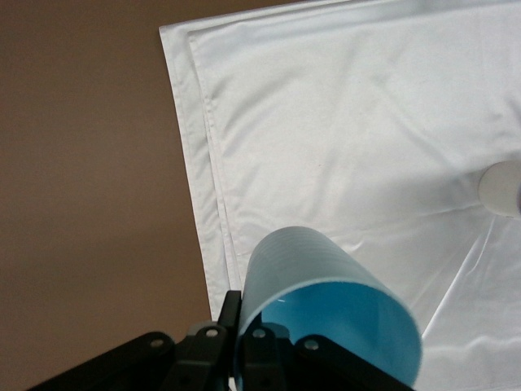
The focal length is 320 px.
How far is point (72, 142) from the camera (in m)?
0.499
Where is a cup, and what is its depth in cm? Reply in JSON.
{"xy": [308, 269], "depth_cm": 12.7}
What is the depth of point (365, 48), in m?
0.479
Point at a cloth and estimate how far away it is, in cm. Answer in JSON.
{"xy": [342, 122], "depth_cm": 49.7}
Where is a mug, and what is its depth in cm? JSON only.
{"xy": [503, 187], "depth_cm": 45.8}
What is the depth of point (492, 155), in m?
0.508
